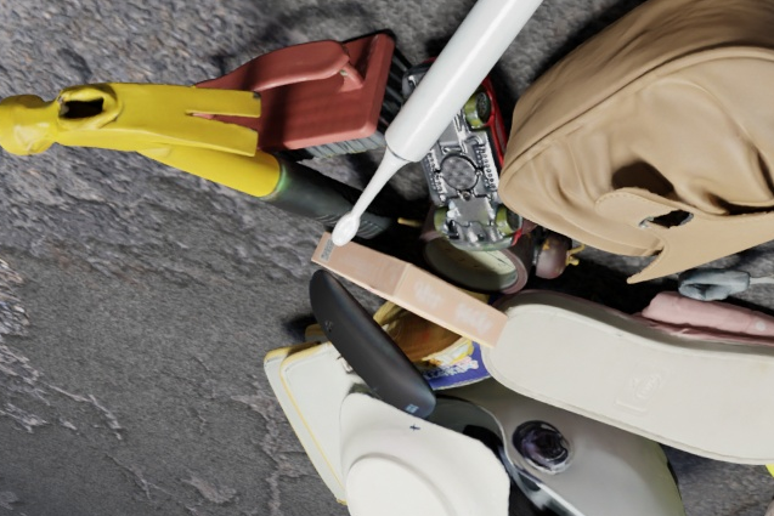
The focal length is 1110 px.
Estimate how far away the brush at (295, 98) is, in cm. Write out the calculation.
Edges: (195, 85), (401, 54)
Physical size across the line of sight ≈ 12.3 cm
Size in pixels = √((401 − 195)² + (85 − 54)²) = 208 px
Depth = focal length × physical size / size in pixels = 1110 × 12.3 / 208 = 65.6 cm
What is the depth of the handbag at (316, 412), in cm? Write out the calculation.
Edges: (265, 354), (346, 502)
Physical size across the line of sight ≈ 14.1 cm
Size in pixels = √((346 − 265)² + (502 − 354)²) = 169 px
Depth = focal length × physical size / size in pixels = 1110 × 14.1 / 169 = 92.6 cm
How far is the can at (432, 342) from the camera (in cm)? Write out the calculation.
Edges: (388, 303), (457, 387)
Physical size across the line of sight ≈ 8.2 cm
Size in pixels = √((457 − 388)² + (387 − 303)²) = 109 px
Depth = focal length × physical size / size in pixels = 1110 × 8.2 / 109 = 83.5 cm
